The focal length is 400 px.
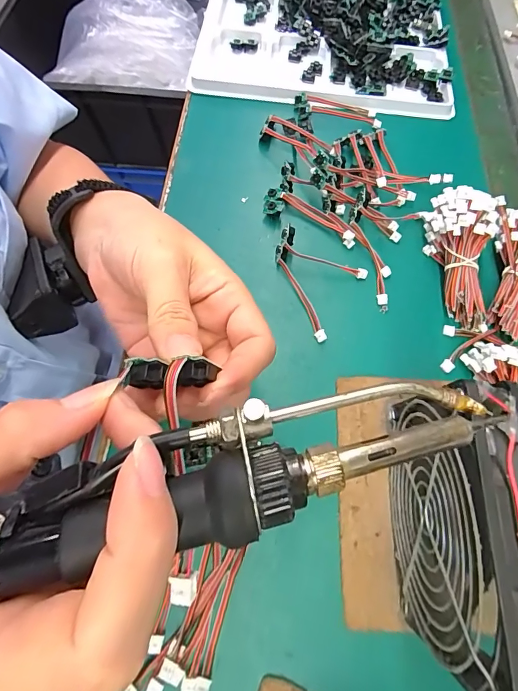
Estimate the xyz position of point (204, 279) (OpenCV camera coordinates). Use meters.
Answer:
(-0.025, -0.034, 0.188)

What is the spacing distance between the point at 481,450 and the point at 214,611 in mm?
187

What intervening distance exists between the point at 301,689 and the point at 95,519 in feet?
0.72

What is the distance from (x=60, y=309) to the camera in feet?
0.79

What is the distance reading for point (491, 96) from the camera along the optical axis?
1.214 feet

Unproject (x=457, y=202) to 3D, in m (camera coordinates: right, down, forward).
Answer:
(0.158, -0.114, 0.282)

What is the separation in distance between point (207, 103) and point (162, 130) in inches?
16.10

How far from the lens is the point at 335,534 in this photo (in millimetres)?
283

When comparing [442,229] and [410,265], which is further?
[410,265]

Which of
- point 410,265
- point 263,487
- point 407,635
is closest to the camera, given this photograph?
point 263,487

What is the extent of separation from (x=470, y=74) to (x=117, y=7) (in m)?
0.73

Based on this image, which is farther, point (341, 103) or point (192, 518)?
point (341, 103)

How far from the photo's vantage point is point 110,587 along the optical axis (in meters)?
0.10

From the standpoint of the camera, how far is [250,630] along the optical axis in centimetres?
27.6

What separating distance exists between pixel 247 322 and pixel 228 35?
0.41 metres

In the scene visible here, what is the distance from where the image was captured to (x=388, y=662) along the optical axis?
10.52 inches

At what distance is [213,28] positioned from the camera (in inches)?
15.19

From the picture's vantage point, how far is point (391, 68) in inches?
14.33

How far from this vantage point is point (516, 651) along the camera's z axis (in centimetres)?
16.0

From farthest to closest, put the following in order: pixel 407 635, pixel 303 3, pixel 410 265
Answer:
pixel 303 3 → pixel 410 265 → pixel 407 635

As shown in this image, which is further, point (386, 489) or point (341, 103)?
point (341, 103)

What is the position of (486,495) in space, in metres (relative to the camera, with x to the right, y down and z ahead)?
(0.095, 0.058, 0.172)

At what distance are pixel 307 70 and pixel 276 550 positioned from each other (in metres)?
0.44
